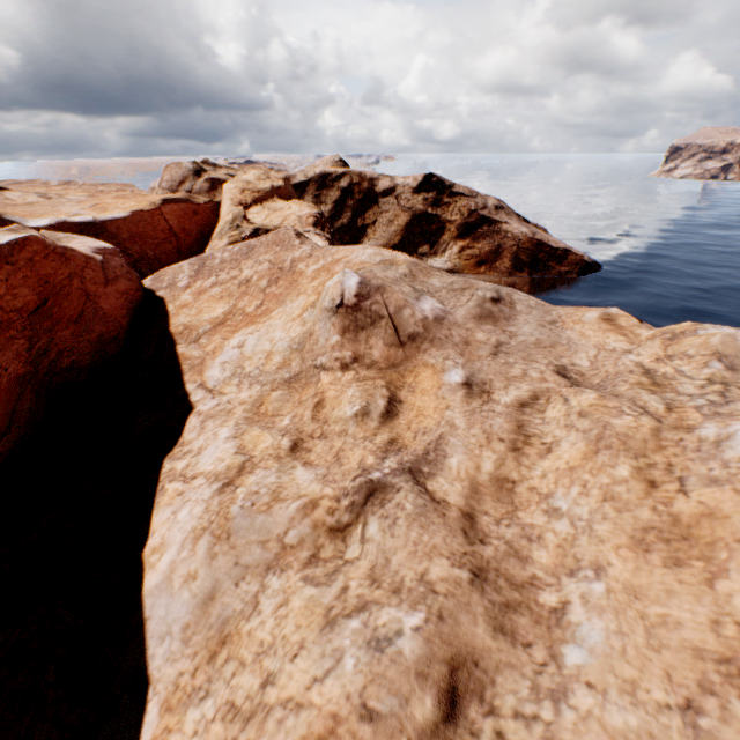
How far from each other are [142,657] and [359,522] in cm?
506

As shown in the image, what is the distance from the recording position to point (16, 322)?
12.4 m

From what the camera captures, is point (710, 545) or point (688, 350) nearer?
point (710, 545)

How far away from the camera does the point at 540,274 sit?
132 ft

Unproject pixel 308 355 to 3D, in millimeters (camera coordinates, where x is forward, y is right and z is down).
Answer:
(13734, -2296, -536)

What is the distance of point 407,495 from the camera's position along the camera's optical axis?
8.85 metres

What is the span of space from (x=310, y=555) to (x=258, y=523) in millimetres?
1555

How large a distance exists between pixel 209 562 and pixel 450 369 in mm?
8457

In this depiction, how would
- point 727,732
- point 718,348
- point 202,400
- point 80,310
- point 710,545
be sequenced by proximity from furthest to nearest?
point 80,310 → point 202,400 → point 718,348 → point 710,545 → point 727,732

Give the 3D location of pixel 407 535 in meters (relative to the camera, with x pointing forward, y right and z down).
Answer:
(8.02, 0.81, 3.59)

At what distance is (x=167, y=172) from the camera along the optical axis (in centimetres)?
4588

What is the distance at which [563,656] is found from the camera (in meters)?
6.15

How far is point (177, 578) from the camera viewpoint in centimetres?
848

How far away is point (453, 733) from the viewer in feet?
17.5

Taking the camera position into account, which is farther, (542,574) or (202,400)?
(202,400)

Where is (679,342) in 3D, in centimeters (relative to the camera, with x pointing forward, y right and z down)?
(1135, 949, -83)

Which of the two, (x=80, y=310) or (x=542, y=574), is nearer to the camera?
(x=542, y=574)

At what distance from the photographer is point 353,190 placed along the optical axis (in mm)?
42562

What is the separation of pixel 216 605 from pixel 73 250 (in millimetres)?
15583

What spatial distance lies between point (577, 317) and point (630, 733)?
12.0m

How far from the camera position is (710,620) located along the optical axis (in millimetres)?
6141

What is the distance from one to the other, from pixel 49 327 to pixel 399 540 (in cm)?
1538

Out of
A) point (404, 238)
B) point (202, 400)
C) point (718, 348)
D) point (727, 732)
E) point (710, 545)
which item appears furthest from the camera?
point (404, 238)
